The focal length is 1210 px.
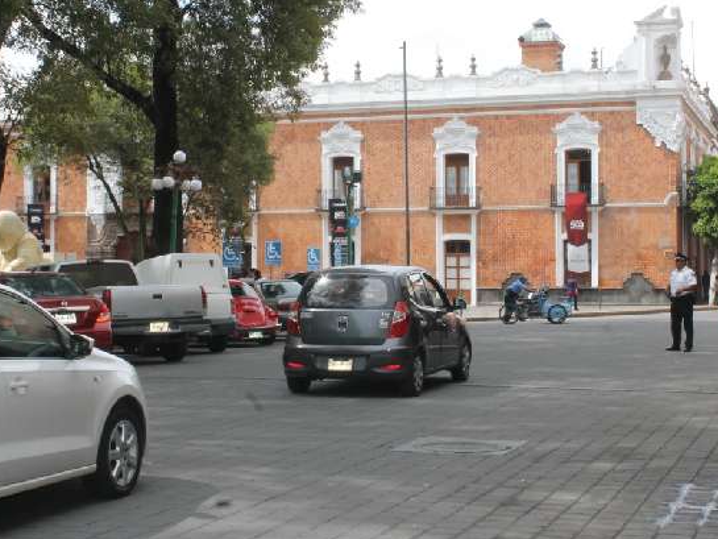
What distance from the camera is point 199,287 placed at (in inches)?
841

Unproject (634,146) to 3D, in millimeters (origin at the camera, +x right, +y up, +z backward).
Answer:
(12304, 5481, -54745)

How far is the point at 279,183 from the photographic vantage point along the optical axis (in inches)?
2317

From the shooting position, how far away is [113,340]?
1995 cm

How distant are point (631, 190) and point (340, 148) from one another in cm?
1361

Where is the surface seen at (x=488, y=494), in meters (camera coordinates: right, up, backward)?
(0.85, -1.48, -7.99)

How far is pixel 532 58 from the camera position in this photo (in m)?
62.3

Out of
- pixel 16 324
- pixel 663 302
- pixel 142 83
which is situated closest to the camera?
pixel 16 324

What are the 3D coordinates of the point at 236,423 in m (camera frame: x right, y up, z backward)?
(-1.20, -1.51, -11.81)

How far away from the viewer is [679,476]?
8.74 metres

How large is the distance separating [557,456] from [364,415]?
326 centimetres

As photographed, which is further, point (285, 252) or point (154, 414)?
point (285, 252)

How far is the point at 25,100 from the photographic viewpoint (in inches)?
979

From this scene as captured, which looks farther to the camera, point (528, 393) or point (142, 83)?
point (142, 83)

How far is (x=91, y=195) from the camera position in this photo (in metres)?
60.0

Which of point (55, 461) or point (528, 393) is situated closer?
point (55, 461)

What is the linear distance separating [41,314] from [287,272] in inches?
2017

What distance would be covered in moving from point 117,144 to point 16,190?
1937 centimetres

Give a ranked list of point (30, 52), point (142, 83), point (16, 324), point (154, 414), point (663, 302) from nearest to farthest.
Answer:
point (16, 324) < point (154, 414) < point (30, 52) < point (142, 83) < point (663, 302)

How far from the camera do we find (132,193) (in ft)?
148

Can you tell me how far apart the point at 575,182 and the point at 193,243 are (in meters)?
18.5

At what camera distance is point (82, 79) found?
2655 cm

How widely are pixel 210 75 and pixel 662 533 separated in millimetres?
21542
